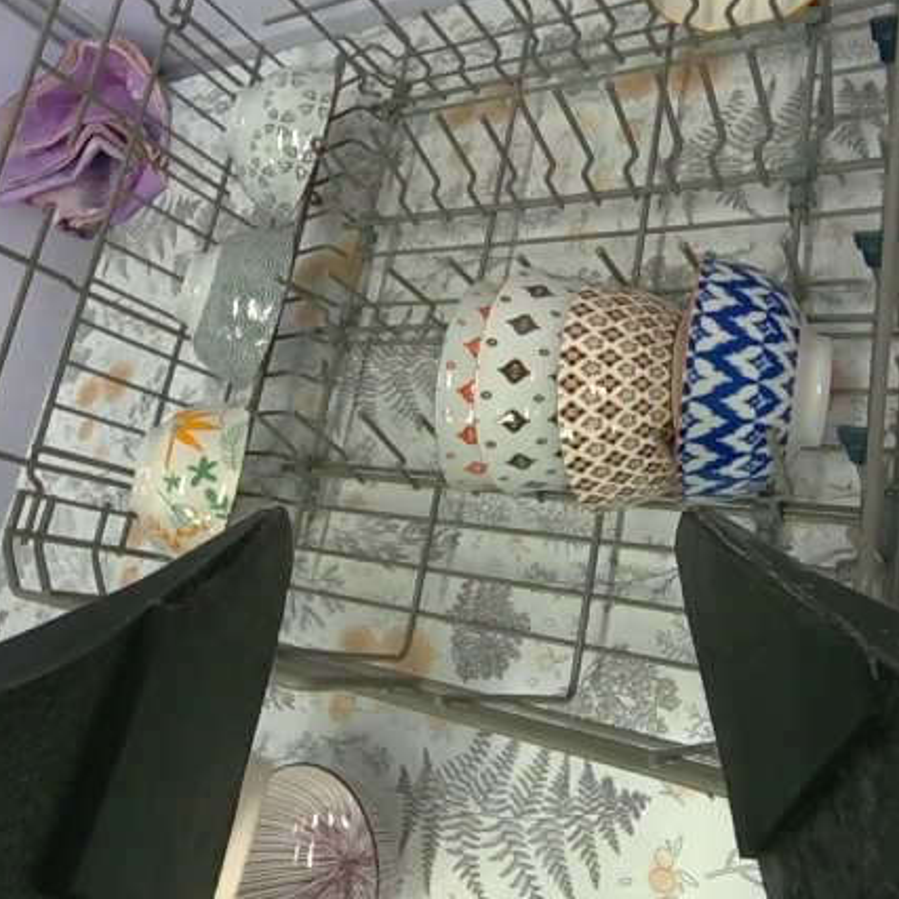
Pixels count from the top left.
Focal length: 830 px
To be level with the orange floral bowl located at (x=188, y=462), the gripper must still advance 8.3 inches.
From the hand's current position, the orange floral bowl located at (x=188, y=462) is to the left.
